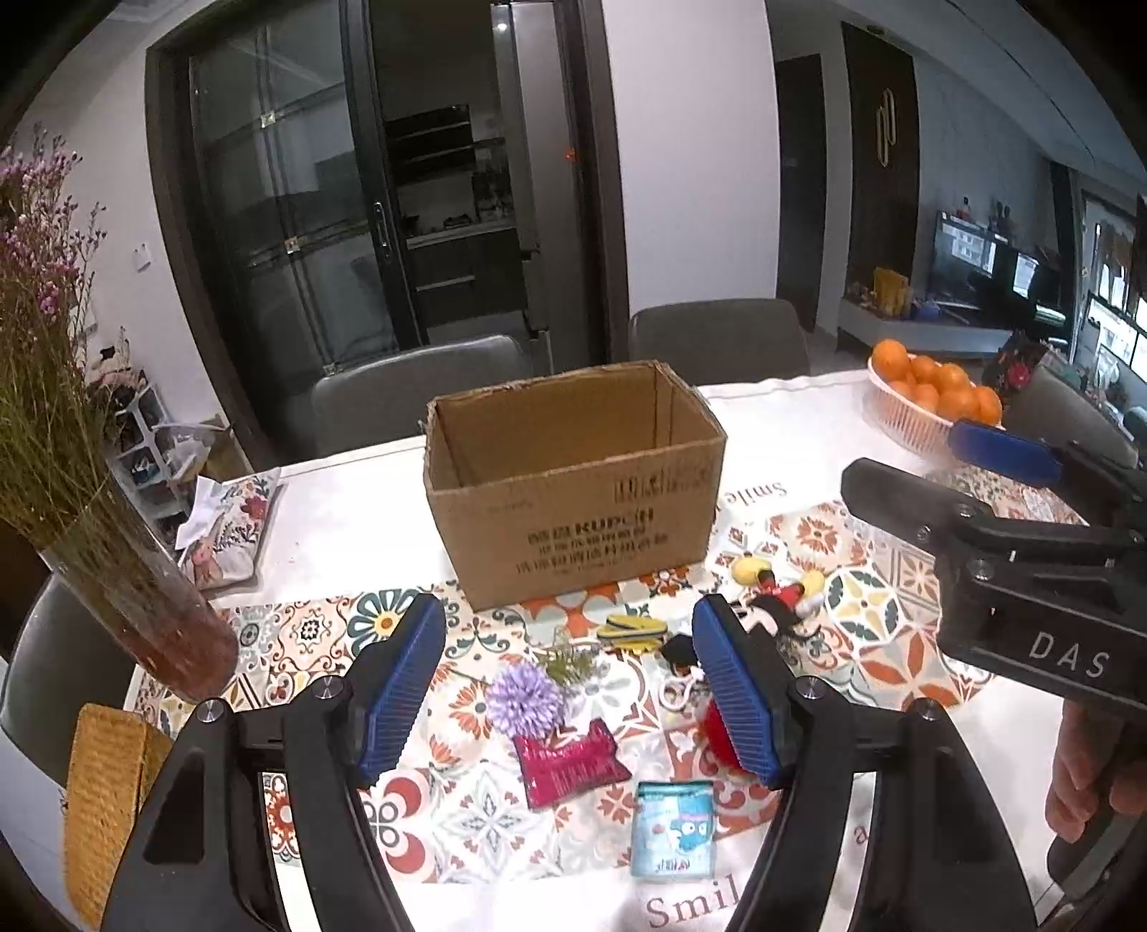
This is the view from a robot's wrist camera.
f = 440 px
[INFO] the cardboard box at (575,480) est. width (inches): 8.8
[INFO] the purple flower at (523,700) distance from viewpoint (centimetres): 27.8
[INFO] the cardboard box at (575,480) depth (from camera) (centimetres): 31.3
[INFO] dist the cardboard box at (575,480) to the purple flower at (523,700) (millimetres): 160
